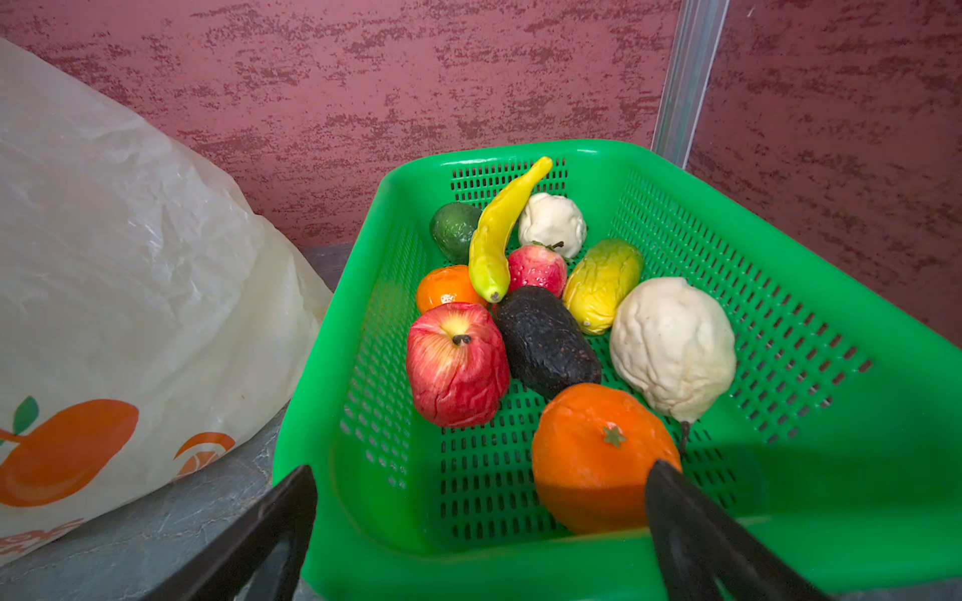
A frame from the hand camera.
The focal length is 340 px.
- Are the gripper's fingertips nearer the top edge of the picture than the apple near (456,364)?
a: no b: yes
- a: no
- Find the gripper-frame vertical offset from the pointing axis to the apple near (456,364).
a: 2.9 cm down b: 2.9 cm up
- a: 2.9 cm down
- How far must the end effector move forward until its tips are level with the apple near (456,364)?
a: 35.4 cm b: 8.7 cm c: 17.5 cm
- b: 8.7 cm
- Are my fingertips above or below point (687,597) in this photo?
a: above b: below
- a: above
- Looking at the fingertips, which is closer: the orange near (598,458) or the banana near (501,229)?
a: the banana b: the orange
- b: the orange
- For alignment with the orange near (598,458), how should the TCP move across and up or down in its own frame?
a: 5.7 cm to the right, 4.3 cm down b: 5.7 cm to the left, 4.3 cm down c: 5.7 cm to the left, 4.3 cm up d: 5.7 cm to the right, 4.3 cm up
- a: 5.7 cm to the right, 4.3 cm down
